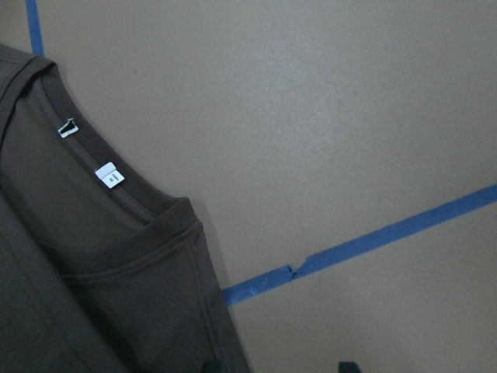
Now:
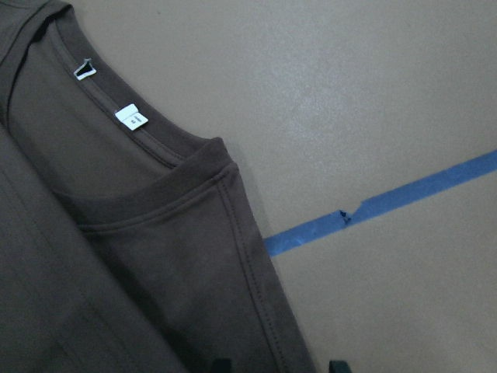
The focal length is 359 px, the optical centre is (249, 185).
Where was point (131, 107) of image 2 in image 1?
[109, 165]
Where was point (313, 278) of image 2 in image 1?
[262, 325]
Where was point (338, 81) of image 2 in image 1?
[292, 144]
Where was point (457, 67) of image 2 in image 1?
[393, 135]
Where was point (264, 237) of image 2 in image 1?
[222, 288]
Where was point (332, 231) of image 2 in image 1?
[280, 284]
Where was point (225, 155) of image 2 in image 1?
[191, 212]
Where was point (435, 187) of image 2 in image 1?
[368, 245]
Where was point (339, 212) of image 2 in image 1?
[287, 267]
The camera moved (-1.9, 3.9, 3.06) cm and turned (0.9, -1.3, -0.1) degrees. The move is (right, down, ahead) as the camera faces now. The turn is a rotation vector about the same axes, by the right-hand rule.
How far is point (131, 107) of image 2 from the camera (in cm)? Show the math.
In image 1: (109, 165)
Lens distortion: small
Corrected for the turn = (109, 165) rotated by (-0.9, 1.3, 0.1) degrees = (118, 171)
Shift in y = 171 - 107 = 64 px
Pixels from centre = 171 - 185 = -14 px
Depth = (focal length × move down - pixels from centre × move ahead) / shift = (359 × 3.9 - (-14) × 3.06) / 64 = (1400.1 - (-42.84)) / 64 = 1442.94 / 64 = 22.5 cm
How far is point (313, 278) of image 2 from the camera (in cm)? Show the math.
In image 1: (262, 325)
Lens distortion: small
Corrected for the turn = (262, 325) rotated by (-0.9, 1.3, 0.1) degrees = (270, 332)
Shift in y = 332 - 278 = 54 px
Pixels from centre = 332 - 185 = 147 px
Depth = (focal length × move down - pixels from centre × move ahead) / shift = (359 × 3.9 - 147 × 3.06) / 54 = (1400.1 - 449.82) / 54 = 950.28 / 54 = 17.6 cm
